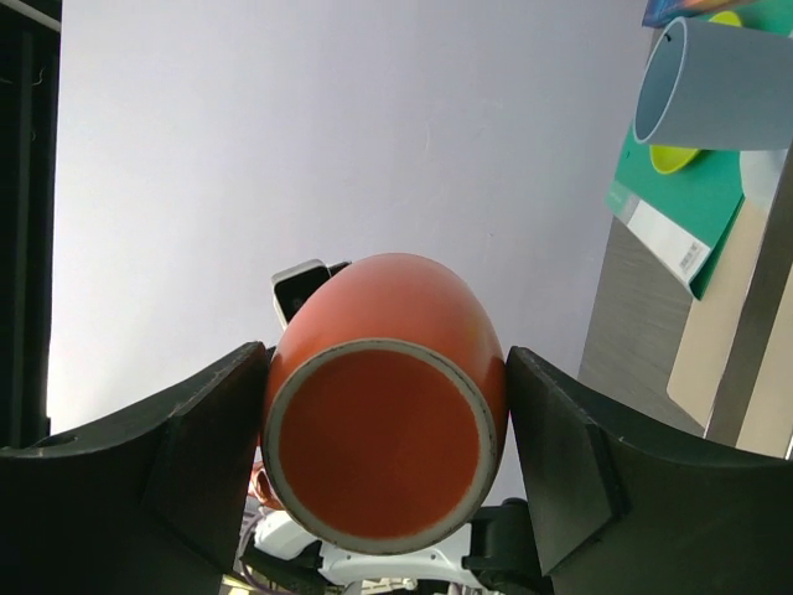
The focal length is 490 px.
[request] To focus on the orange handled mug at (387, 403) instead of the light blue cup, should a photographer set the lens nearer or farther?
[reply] Nearer.
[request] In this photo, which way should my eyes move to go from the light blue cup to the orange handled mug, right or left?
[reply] Left.
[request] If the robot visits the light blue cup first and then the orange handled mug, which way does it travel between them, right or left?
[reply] Left.
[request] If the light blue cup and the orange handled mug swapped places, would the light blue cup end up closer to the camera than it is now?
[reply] Yes.
